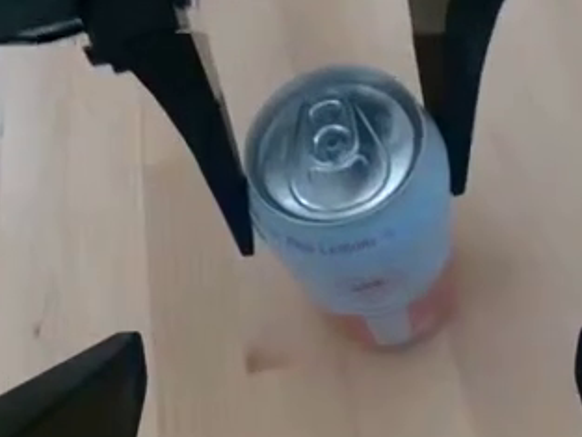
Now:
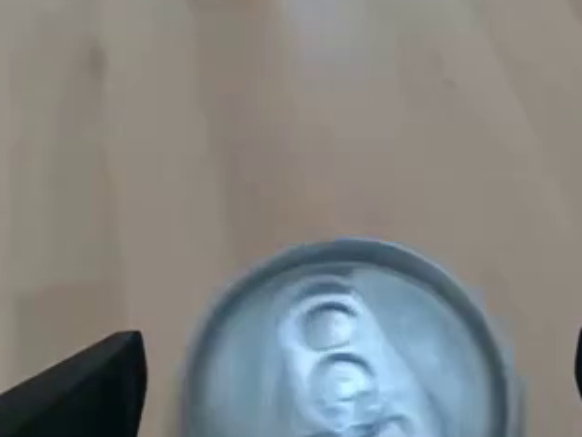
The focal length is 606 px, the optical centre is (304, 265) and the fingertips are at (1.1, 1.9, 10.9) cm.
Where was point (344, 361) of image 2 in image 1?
[333, 130]
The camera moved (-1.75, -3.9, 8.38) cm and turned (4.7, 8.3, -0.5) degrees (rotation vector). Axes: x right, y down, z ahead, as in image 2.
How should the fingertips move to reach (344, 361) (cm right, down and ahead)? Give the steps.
Same point in image 1: (333, 130)
Lens distortion: small
Without the rotation = (333, 130) rotated by (-4.7, -8.3, 0.5) degrees = (246, 181)
Parallax in y = 181 - 361 = -180 px
Pixels from centre = 181 - 265 = -84 px
Depth = (focal length * move down - pixels from centre * move ahead) / parallax = (606 * (-3.9) - (-84) * 8.38) / (-180) = (-2363.4 - (-703.92)) / (-180) = -1659.48 / (-180) = 9.2 cm
Right of the camera = (x - centre x) * depth / focal length = (344 - 304) * 9.2 / 606 = 0.6 cm
Down from the camera = (y - centre y) * depth / focal length = (361 - 265) * 9.2 / 606 = 1.5 cm
Offset = (right, down, depth) - fingertips = (0.6, 1.5, 9.2) - (1.1, 1.9, 10.9) = (-0.5, -0.4, -1.7) cm
Is that point where the fingertips would close? yes
